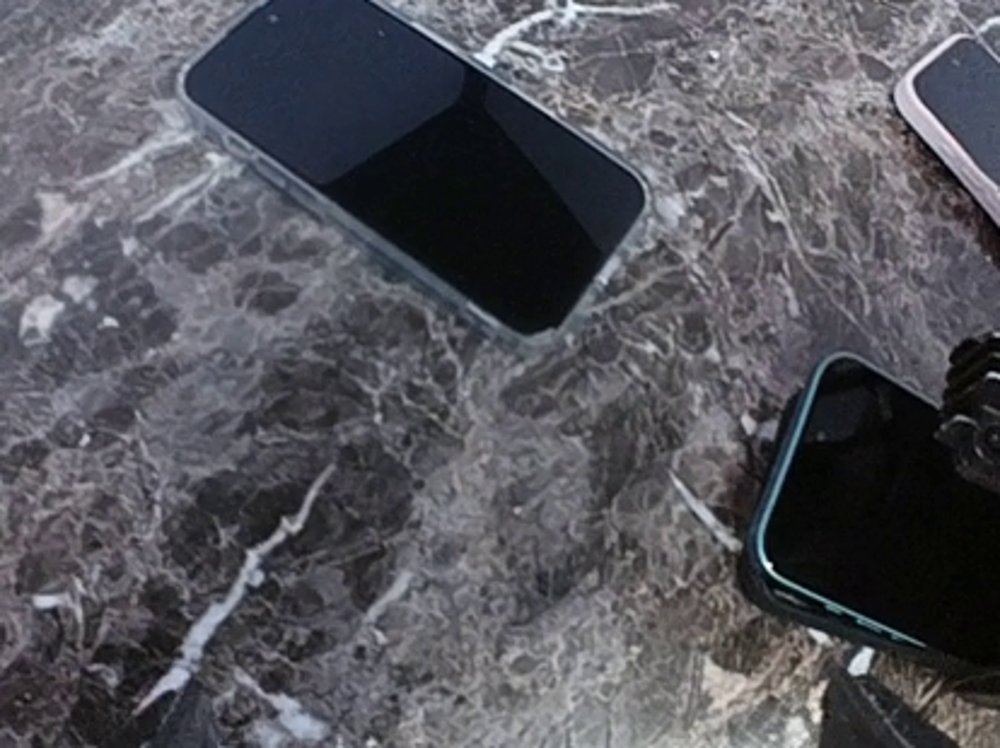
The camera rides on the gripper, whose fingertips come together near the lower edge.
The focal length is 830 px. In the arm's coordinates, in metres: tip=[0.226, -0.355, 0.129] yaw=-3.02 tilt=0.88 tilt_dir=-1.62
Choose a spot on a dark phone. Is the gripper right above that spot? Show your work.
Dark phone: at (868, 529)
Spot straight below the gripper: (427, 701)
Offset right in the image ≈ 0.123 m
Offset up in the image ≈ 0.041 m
Image right, in the arm's axes = (cos(yaw), sin(yaw)) = (cos(-3.02), sin(-3.02)) = (-0.993, -0.121)
Image up, in the arm's axes = (-sin(yaw), cos(yaw)) = (0.121, -0.993)
Move = offset right × image right + offset up × image up = 0.123 × (-0.993, -0.121) + 0.041 × (0.121, -0.993) = (-0.117, -0.056) m
New position = tip + move = (0.226, -0.355) + (-0.117, -0.056) = (0.109, -0.411) m
Distance to move = √((-0.117)² + (-0.056)²) = 0.130 m
Lined up (within 0.02 m)? 0.130 ≥ 0.02, so no
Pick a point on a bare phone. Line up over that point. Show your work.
Bare phone: at (964, 102)
Spot straight below the gripper: (427, 701)
Offset right in the image ≈ 0.217 m
Offset up in the image ≈ 0.214 m
Image right, in the arm's axes = (cos(yaw), sin(yaw)) = (cos(-3.02), sin(-3.02)) = (-0.993, -0.121)
Image up, in the arm's axes = (-sin(yaw), cos(yaw)) = (0.121, -0.993)
Move = offset right × image right + offset up × image up = 0.217 × (-0.993, -0.121) + 0.214 × (0.121, -0.993) = (-0.190, -0.239) m
New position = tip + move = (0.226, -0.355) + (-0.190, -0.239) = (0.036, -0.594) m
Distance to move = √((-0.190)² + (-0.239)²) = 0.305 m
Lined up before the move (within 0.02 m)? 0.305 ≥ 0.02, so no
